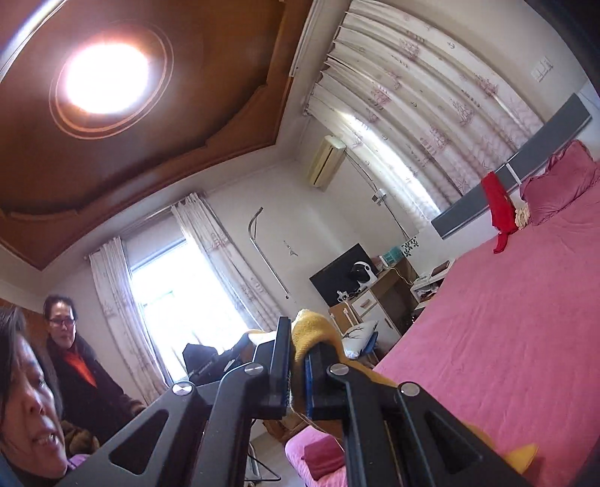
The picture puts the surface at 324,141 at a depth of 265 centimetres.
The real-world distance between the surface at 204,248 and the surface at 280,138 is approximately 183 centimetres.
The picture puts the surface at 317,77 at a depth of 217 centimetres.
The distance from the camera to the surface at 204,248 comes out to 238 centimetres.
